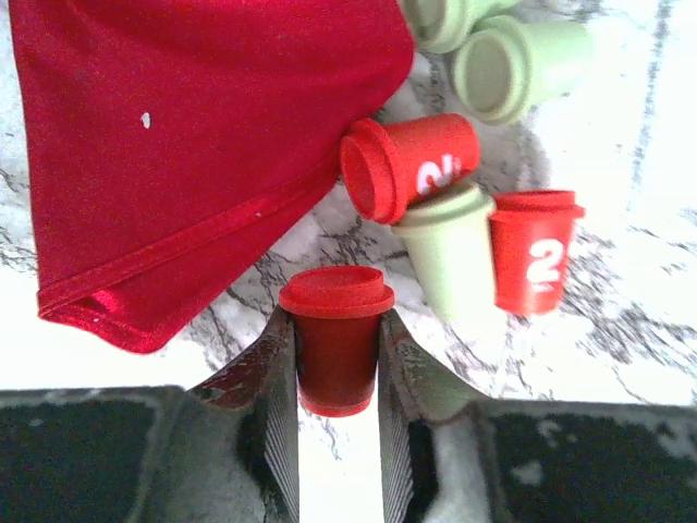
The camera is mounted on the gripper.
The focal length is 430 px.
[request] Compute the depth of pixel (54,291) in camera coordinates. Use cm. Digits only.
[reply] 14
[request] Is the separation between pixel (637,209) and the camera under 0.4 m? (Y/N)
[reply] Y
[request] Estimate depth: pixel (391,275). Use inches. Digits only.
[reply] 7
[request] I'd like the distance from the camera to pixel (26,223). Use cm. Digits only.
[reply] 15
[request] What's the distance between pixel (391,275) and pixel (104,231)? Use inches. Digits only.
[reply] 4
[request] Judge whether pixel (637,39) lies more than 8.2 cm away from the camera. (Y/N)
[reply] Y
